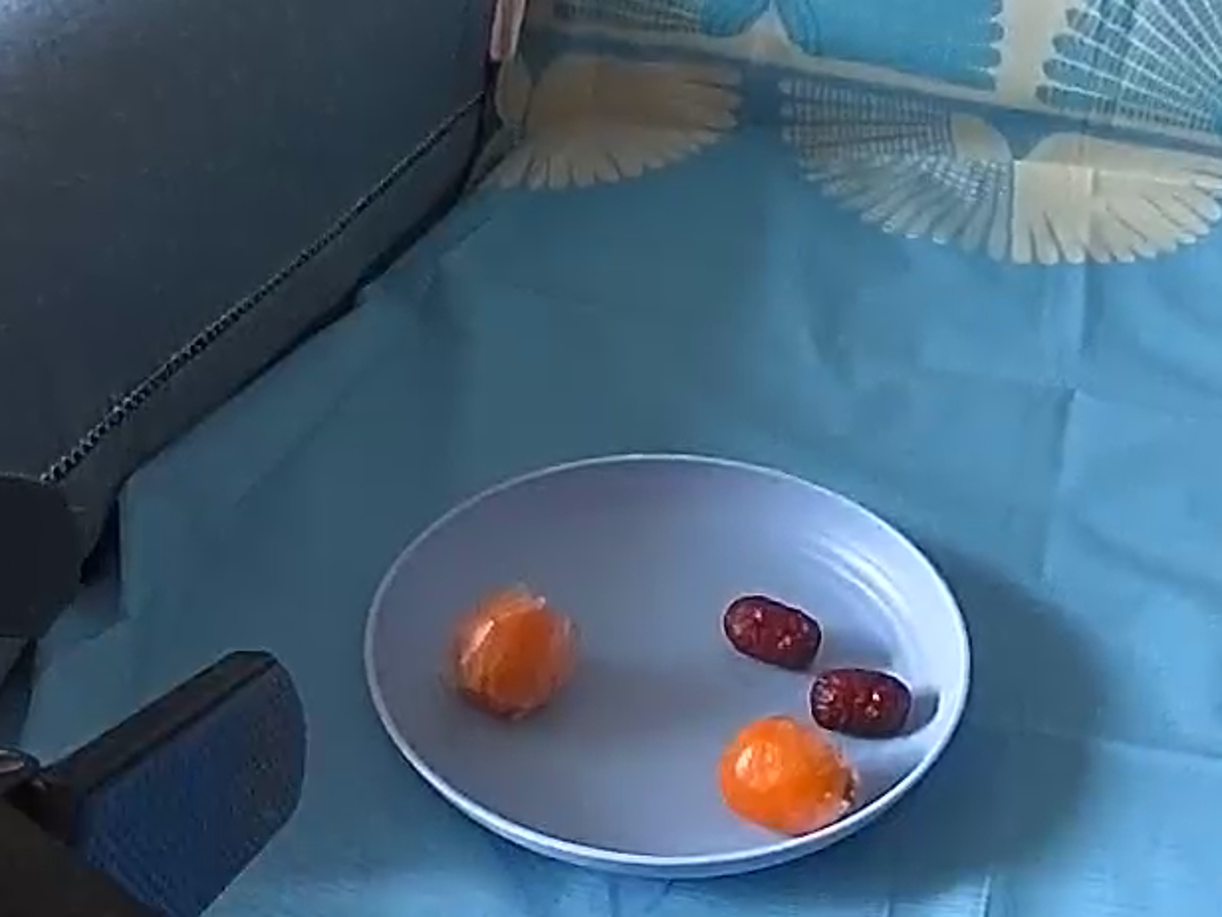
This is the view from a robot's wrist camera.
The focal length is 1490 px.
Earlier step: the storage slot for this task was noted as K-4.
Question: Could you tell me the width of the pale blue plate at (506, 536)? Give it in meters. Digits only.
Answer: 0.197

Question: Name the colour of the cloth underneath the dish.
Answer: Blue

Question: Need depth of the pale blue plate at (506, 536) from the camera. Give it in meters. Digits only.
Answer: 0.523

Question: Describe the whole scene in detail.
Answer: A round, pale plate sits on a blue cloth and holds two round orange items that look wrapped in clear plastic, along with two dark red, wrinkled oval items that look like dried dates. The cloth has a cream fan-like pattern near the top, and a dark padded surface with a zip-like seam fills the upper left. Part of a dark gripper with a blue pad shows at the lower left.

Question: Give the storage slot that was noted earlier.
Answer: The storage slot noted earlier was K-4.

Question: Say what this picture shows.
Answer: It shows two round orange items and two dark red, wrinkled oval items on a plate, with part of a gripper nearby.

